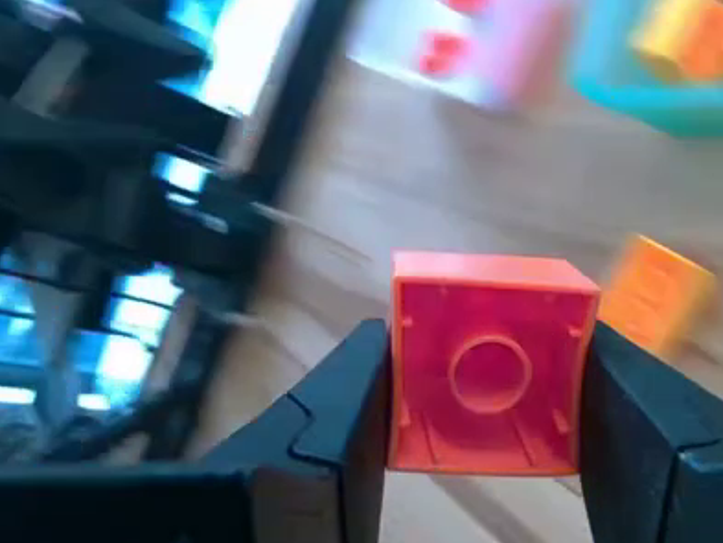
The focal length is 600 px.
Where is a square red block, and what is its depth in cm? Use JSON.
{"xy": [488, 361], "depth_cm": 9.2}
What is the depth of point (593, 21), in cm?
27.7
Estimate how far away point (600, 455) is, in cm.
8.0
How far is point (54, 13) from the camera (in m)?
0.27
